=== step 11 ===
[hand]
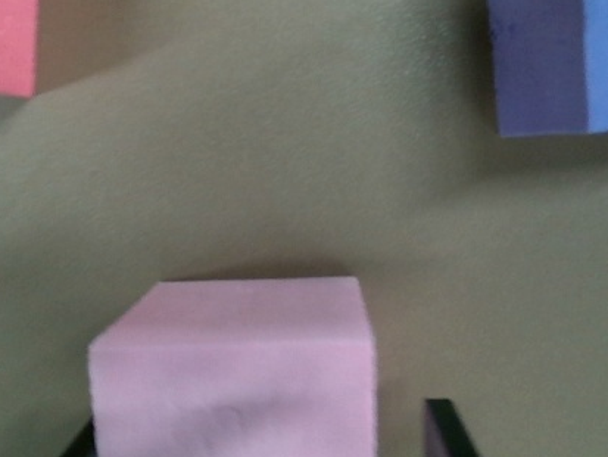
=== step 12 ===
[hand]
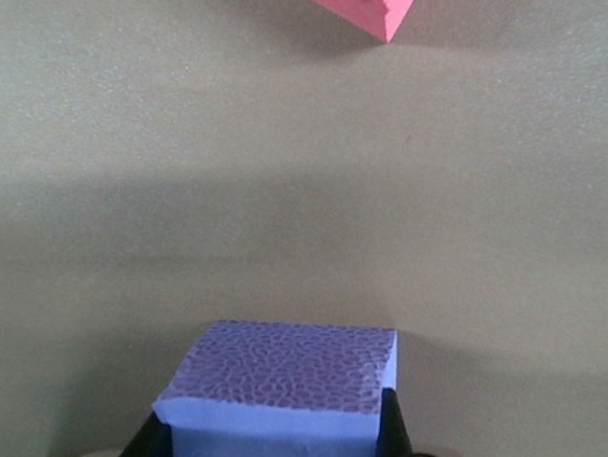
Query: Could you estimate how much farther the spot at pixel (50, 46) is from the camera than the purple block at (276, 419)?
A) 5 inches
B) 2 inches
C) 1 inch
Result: B)
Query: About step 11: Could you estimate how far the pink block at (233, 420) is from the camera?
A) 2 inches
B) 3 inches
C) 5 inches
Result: C)
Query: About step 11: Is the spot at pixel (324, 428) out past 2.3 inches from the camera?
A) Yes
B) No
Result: A)
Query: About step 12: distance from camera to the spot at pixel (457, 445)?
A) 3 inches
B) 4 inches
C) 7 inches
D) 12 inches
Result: C)
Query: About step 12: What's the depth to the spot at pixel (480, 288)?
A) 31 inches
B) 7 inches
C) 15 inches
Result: B)
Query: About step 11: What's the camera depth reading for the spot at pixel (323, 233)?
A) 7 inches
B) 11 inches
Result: A)
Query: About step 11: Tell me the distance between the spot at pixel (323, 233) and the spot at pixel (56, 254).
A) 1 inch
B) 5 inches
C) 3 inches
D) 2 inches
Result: C)
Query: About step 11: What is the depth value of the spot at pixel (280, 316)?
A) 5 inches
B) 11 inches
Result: A)
